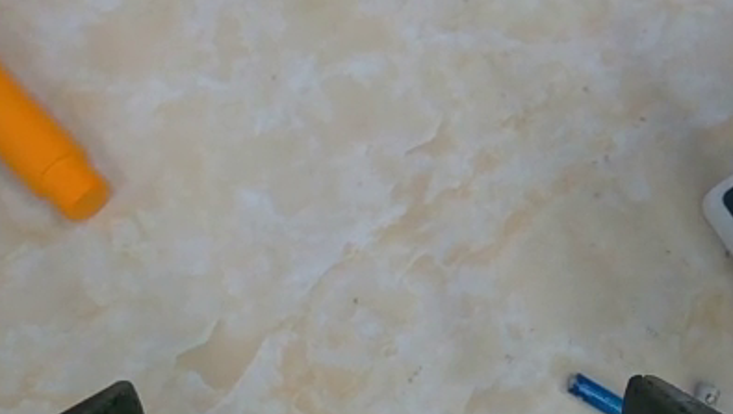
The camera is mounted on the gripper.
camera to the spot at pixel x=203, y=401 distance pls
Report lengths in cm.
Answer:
About 37.0 cm from the camera.
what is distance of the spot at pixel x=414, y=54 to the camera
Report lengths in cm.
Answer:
That's 42.2 cm.
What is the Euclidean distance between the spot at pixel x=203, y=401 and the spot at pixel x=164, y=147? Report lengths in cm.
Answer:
They're about 13.0 cm apart.
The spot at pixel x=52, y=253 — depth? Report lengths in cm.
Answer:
Maybe 39.7 cm.
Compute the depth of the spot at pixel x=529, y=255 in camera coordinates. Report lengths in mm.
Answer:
Maybe 385 mm.
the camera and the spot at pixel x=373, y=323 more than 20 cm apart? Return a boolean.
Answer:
true
